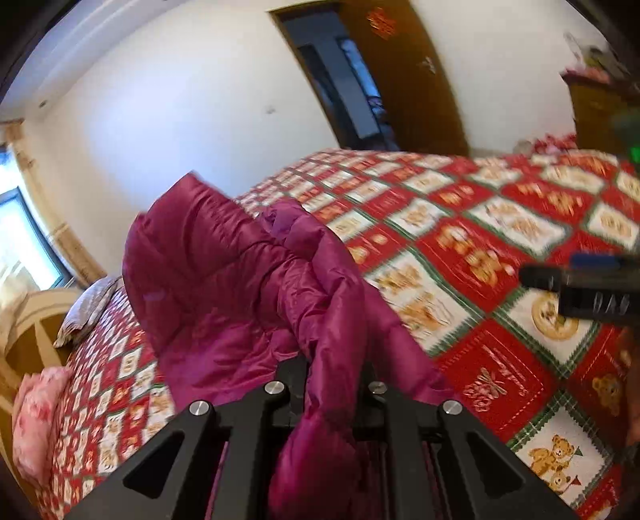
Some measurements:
Operator: The spot at pixel (x=479, y=308) is how far from the camera? (in metres) A rough figure will do. Format: JSON
Robot: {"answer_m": 0.2}
Operator: Depth check: is the spot at pixel (x=399, y=141) in front of the spot at pixel (x=356, y=361) from the camera's point of view? Format: JSON
Robot: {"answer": false}
Operator: Which is the more faraway one, the spot at pixel (x=402, y=119) or the spot at pixel (x=262, y=119)? Format: JSON
Robot: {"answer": "spot at pixel (x=402, y=119)"}
Operator: Report the point-to-point distance between the spot at pixel (x=356, y=361) and the spot at pixel (x=413, y=117). (in metres) A rough figure will do. Format: JSON
Robot: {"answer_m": 2.7}
Operator: How much distance separates the camera from the spot at pixel (x=413, y=117)? (in metres) A rough figure will do. Format: JSON
Robot: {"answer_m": 2.0}
